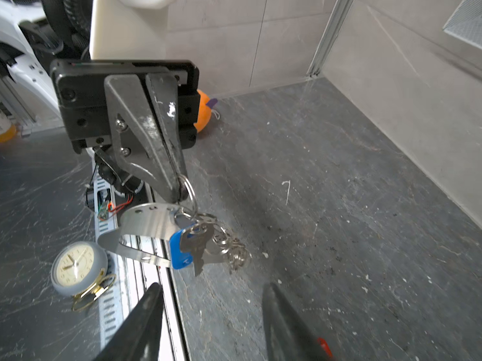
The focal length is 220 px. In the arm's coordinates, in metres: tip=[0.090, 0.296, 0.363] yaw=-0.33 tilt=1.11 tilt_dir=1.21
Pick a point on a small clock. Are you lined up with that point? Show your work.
Small clock: pixel (80, 275)
Spot straight below the gripper: (199, 328)
Error right in the picture ~ -0.208 m
Error up in the picture ~ 0.070 m
Picture right, in the arm's axes = (cos(yaw), sin(yaw)) = (cos(-0.33), sin(-0.33)) = (0.946, -0.324)
Picture up, in the arm's axes = (-sin(yaw), cos(yaw)) = (0.324, 0.946)
Move = error right * picture right + error up * picture up = -0.208 * (0.946, -0.324) + 0.070 * (0.324, 0.946) = (-0.174, 0.134) m
Goal = tip + move = (0.090, 0.296) + (-0.174, 0.134) = (-0.084, 0.430) m
Distance to move = sqrt((-0.174)**2 + 0.134**2) = 0.220 m
Lined up (within 0.02 m)? 0.220 >= 0.02, so no
